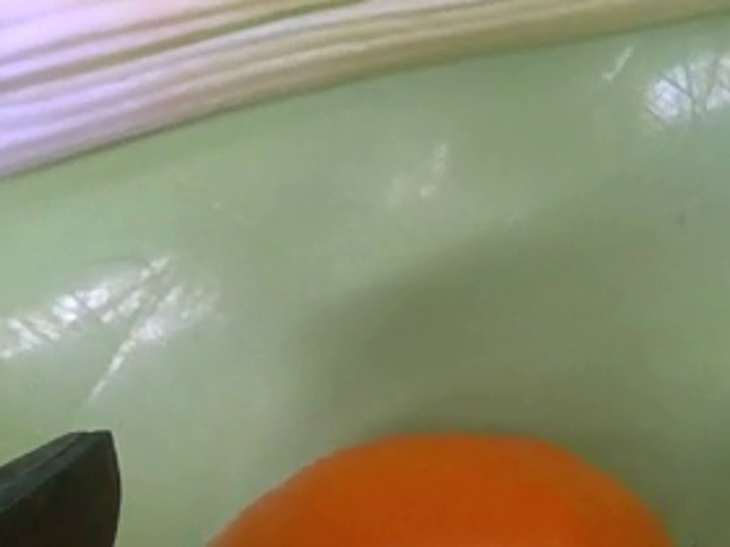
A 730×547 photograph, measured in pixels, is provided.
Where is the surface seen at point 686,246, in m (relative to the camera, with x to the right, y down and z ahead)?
(0.055, -0.005, 0.189)

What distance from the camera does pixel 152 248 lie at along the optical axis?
0.204 meters

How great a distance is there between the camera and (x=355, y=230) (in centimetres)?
19.8

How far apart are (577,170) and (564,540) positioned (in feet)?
0.210

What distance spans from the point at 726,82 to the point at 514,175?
3.9 centimetres

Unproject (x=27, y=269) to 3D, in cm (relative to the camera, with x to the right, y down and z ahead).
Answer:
(-5.9, -0.1, 20.7)

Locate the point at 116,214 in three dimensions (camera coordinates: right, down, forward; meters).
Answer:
(-0.043, -0.011, 0.204)

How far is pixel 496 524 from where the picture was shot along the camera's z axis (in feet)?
0.515

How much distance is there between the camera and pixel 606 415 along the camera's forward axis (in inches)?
7.65

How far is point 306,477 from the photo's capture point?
0.167 metres

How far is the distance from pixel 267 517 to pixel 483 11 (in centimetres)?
8.0

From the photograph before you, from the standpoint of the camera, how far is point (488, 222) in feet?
0.637

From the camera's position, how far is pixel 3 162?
185mm

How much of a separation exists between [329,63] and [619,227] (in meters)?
0.057

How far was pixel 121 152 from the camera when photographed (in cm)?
20.2

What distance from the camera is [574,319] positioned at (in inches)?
7.62
